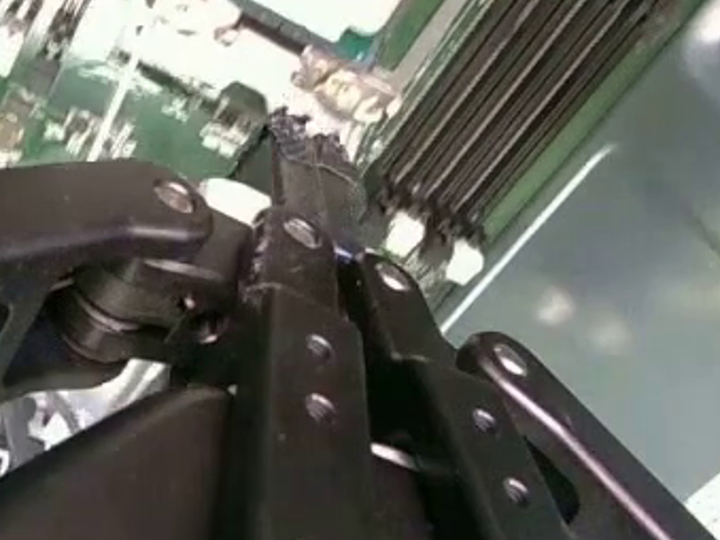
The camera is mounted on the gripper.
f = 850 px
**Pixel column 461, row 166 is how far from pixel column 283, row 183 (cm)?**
10.4

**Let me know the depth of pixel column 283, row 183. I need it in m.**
0.143

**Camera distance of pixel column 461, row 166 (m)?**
0.237

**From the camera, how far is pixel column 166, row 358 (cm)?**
11.1

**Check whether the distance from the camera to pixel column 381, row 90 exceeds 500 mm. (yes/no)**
No.

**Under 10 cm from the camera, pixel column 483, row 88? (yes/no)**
No.

